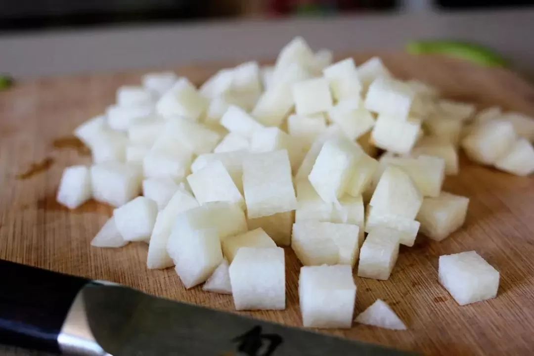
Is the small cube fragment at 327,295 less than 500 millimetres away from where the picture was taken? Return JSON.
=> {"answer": true}
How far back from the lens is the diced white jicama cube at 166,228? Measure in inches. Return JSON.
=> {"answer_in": 8.5}
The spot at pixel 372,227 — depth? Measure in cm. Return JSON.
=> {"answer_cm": 21.6}
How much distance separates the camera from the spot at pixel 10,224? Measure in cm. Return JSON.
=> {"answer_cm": 22.9}
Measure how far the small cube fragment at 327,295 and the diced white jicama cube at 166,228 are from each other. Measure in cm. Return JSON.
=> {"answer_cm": 5.1}
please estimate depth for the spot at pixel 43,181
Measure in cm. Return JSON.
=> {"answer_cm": 25.0}
